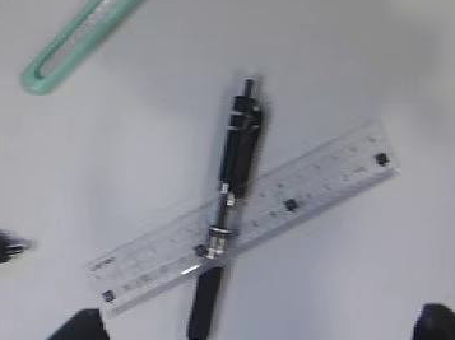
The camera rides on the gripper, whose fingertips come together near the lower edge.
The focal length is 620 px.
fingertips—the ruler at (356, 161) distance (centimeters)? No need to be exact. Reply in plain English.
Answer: Around 19 cm, I'd say.
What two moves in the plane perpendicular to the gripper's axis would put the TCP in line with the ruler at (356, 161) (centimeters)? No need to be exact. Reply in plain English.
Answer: Move 5 cm to the right and 4 cm down.
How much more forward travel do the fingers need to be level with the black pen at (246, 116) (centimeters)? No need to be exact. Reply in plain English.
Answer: The black pen at (246, 116): 19 cm.
